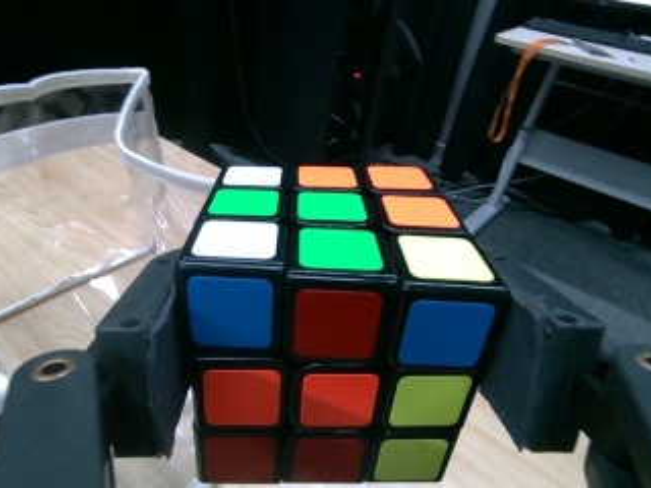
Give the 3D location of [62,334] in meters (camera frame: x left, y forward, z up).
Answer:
(0.228, 0.365, -0.079)

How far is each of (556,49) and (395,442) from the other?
1.477m

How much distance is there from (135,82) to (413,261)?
32.8cm

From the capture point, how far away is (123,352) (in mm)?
64

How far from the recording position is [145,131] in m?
0.357

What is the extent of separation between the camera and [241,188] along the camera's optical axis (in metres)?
0.101

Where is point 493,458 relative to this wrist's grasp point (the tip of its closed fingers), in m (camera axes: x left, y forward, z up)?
(-0.127, 0.234, -0.157)

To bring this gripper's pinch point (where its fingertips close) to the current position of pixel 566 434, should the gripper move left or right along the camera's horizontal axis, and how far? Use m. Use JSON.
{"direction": "right", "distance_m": 0.040}

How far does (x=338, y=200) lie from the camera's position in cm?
9.8

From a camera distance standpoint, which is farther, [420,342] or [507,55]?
[507,55]

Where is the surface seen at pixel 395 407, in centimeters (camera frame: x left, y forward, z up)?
(-1.3, 8.7, -3.2)

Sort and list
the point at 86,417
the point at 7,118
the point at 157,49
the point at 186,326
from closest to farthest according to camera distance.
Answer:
the point at 86,417 → the point at 186,326 → the point at 7,118 → the point at 157,49

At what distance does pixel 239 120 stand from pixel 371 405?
1.836 metres

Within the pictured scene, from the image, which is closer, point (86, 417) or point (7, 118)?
point (86, 417)

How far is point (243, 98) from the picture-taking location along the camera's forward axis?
5.705ft

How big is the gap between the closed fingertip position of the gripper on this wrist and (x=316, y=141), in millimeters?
1732

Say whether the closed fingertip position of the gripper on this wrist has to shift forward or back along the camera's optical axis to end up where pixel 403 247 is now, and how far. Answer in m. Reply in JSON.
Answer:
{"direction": "back", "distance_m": 0.028}

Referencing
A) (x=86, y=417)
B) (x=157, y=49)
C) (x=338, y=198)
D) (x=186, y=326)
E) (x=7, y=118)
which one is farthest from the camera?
(x=157, y=49)

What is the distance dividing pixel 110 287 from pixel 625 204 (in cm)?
210.8

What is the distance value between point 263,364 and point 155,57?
1.751 metres

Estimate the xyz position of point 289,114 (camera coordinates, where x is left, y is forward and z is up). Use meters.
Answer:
(0.144, 1.745, 0.510)

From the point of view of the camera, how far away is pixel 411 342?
0.080m

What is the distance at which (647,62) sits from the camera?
4.256ft

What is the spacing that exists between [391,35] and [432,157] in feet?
3.046

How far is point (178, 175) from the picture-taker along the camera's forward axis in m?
0.227

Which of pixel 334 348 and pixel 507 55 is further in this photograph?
pixel 507 55

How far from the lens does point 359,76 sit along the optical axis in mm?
1924
